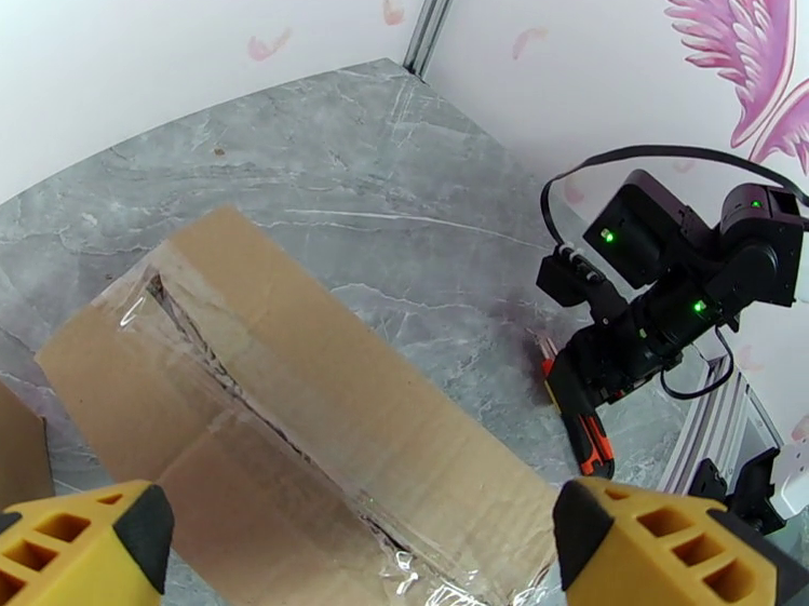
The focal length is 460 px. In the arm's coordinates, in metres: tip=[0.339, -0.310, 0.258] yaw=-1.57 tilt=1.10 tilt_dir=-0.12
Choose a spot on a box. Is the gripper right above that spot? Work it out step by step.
Box: at (324, 476)
Where the gripper would land: (322, 530)
Gap right in the image ≈ -0.001 m
Gap up in the image ≈ 0.022 m
Image right, in the arm's axes = (cos(yaw), sin(yaw)) = (cos(-1.57), sin(-1.57)) = (0.001, -1.000)
Image up, in the arm's axes = (-sin(yaw), cos(yaw)) = (1.000, 0.001)
Move = gap right * image right + gap up * image up = -0.001 * (0.001, -1.000) + 0.022 * (1.000, 0.001) = (0.022, 0.001) m
Goal = tip + move = (0.339, -0.310) + (0.022, 0.001) = (0.361, -0.309) m
Length of the move = sqrt(0.022^2 + 0.001^2) = 0.022 m
Lined up (within 0.02 m)? 0.022 >= 0.02, so no
